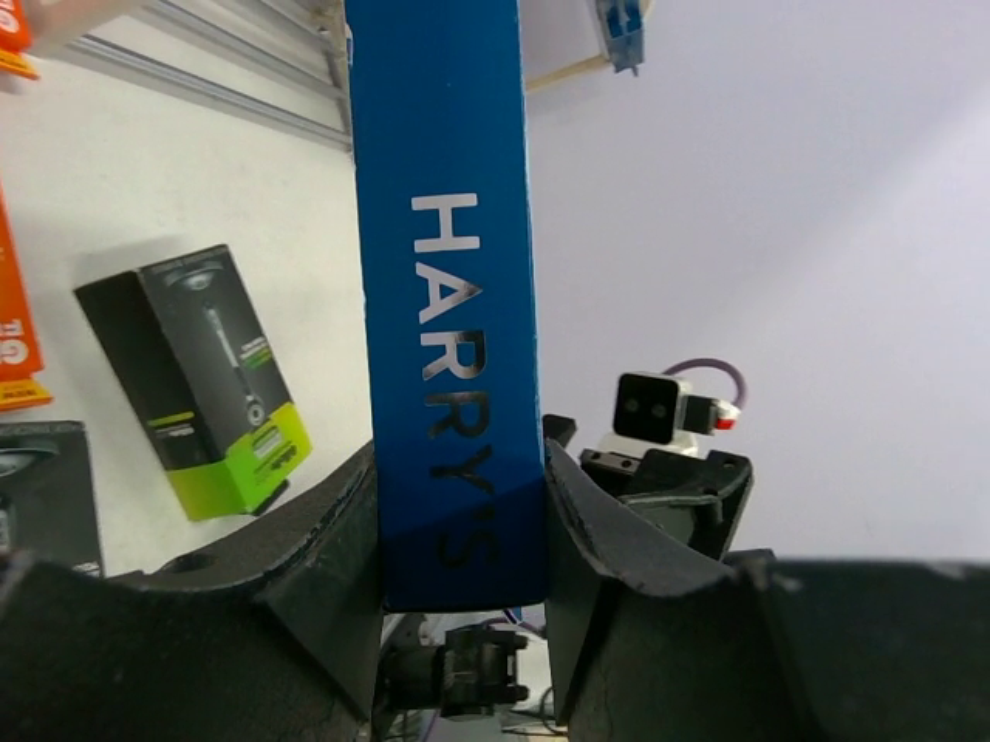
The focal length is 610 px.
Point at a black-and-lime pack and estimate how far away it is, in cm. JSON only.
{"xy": [177, 325], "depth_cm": 39.7}
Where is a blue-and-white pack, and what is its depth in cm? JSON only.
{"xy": [438, 104], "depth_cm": 11.3}
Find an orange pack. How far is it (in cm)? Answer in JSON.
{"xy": [25, 356], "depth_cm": 32.9}
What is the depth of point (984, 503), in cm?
75.2
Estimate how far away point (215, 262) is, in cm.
44.3
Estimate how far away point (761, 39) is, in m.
0.71
